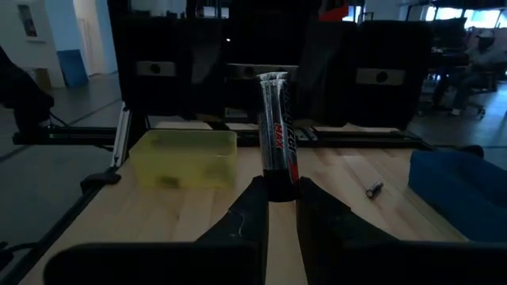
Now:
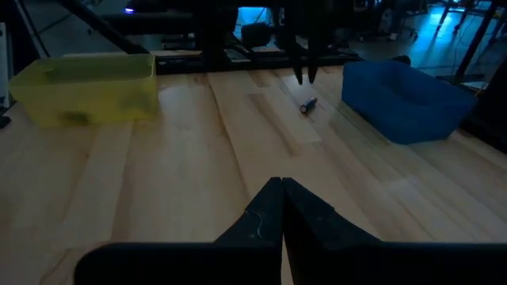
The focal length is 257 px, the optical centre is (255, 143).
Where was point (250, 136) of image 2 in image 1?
hidden
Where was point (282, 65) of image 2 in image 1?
[345, 145]
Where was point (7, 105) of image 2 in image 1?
[119, 164]
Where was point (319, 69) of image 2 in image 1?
[382, 151]
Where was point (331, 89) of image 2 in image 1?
[396, 173]
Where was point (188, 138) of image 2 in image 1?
hidden
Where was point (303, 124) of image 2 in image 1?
[369, 209]
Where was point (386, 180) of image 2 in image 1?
hidden
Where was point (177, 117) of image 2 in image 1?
hidden
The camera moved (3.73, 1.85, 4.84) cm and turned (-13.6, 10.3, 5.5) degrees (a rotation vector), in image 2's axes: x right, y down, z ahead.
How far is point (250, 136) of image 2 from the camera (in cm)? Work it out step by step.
Same point in image 1: hidden, so can't triangulate
Estimated depth ≈ 38.0 cm
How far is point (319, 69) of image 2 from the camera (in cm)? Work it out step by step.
Same point in image 1: (382, 151)
Lens distortion: small
Without the rotation = (382, 151) rotated by (13.6, -10.3, -5.5) degrees = (328, 81)
Parallax in y = 81 - 69 = 12 px
Pixels from centre = 81 - 143 = -62 px
Depth = (focal length × move down - pixels from centre × move ahead) / parallax = (257 × 1.85 - (-62) × 4.84) / 12 = (475.45 - (-300.08)) / 12 = 775.53 / 12 = 64.6 cm
